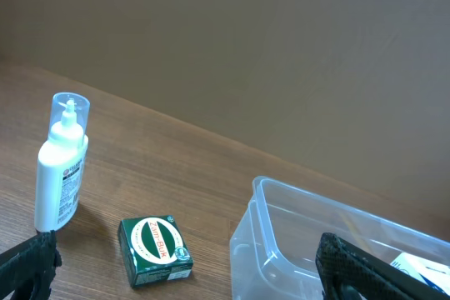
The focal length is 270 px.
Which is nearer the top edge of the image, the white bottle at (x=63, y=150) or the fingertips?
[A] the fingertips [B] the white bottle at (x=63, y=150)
[B]
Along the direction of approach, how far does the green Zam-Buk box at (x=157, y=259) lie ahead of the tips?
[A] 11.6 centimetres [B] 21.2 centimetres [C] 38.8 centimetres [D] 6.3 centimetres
[A]
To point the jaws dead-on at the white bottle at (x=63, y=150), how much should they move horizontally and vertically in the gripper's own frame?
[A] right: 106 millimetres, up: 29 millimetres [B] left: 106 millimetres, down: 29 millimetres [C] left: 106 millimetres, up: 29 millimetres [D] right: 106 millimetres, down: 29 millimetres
[B]
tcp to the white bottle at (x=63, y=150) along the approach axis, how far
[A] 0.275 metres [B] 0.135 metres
[B]
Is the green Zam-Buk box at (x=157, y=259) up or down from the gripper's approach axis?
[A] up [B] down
[B]
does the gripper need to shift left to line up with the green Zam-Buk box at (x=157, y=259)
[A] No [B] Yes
[B]
